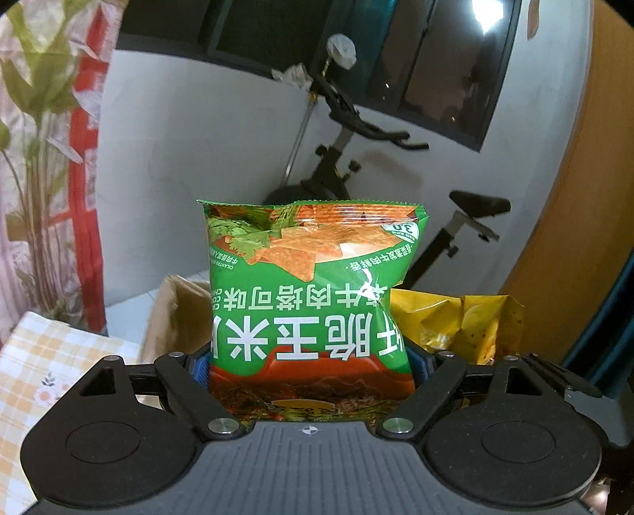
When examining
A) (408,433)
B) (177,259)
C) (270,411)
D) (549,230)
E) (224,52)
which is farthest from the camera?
(177,259)

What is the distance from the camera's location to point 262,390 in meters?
0.100

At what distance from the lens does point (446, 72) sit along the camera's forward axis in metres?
1.100

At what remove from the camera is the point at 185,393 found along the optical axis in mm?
72

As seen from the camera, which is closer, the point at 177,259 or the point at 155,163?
the point at 155,163

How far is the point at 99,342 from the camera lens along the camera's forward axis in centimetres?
37.4

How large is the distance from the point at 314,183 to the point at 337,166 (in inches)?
5.05

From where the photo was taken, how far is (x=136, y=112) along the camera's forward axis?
0.741 m

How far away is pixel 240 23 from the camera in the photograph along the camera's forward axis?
93.9cm

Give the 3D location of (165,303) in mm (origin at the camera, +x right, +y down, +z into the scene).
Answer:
(-108, 25, 202)

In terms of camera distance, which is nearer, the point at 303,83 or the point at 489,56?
the point at 489,56

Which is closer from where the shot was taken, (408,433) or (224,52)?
(408,433)

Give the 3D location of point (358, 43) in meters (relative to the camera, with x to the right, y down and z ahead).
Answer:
(0.274, -1.296, 1.317)

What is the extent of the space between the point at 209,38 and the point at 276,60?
1.397ft

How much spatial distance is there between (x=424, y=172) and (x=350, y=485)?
1363 mm

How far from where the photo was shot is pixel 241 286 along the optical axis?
10.7cm

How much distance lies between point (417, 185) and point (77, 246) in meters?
1.290

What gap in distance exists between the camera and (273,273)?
0.353 ft

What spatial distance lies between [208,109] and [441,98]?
106.0 centimetres

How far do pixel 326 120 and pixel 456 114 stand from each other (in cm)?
67.9

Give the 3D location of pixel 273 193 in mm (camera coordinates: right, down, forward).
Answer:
(-177, -366, 1388)

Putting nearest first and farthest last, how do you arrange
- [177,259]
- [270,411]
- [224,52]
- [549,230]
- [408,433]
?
[408,433]
[270,411]
[549,230]
[224,52]
[177,259]

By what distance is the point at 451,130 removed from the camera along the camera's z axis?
3.786ft
